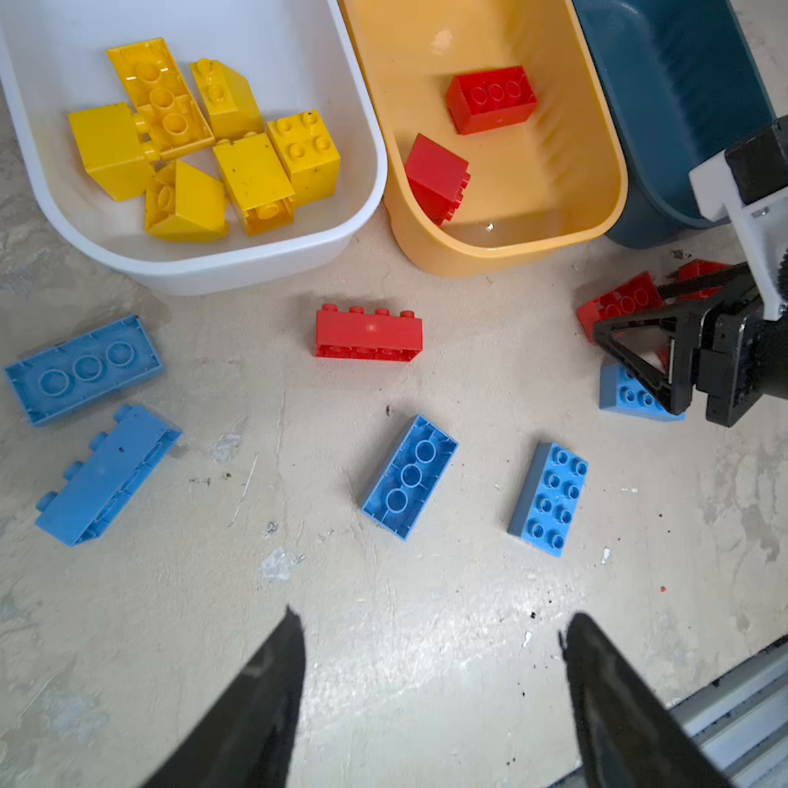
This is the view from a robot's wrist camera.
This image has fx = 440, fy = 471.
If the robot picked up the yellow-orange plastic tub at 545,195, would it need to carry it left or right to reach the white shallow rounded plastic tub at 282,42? Left
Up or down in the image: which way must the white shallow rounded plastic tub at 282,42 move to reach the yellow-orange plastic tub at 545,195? Down
